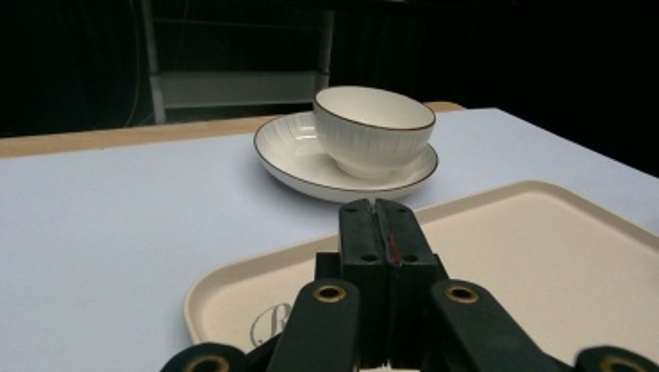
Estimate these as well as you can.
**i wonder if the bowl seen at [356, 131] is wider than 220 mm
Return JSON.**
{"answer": false}

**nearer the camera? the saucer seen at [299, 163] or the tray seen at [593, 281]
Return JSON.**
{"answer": "tray"}

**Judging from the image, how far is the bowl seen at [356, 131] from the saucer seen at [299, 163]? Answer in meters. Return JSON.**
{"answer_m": 0.091}

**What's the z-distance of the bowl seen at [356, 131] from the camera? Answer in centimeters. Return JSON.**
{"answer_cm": 32.0}

